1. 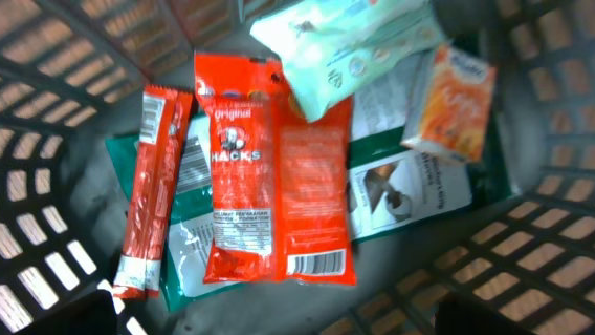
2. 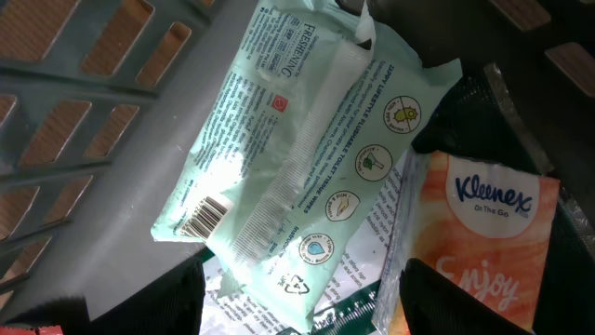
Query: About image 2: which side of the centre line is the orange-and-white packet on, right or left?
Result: right
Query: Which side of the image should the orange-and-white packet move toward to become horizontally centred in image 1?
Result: right
